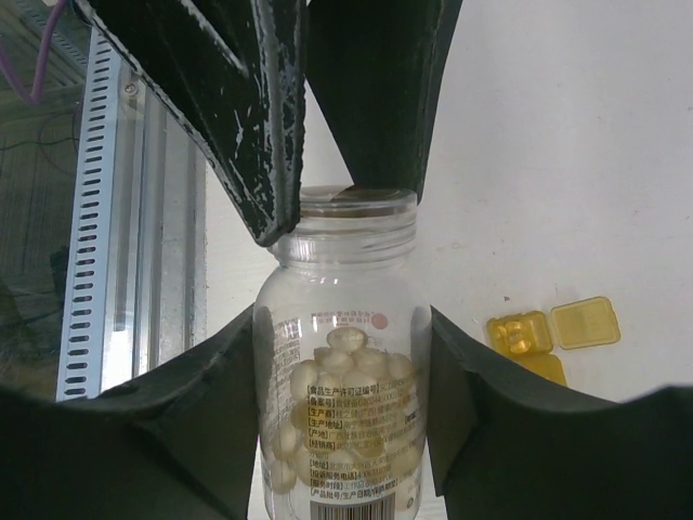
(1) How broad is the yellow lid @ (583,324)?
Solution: 28 millimeters
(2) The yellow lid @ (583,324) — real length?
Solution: 40 millimeters
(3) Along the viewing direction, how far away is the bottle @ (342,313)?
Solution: 101 millimeters
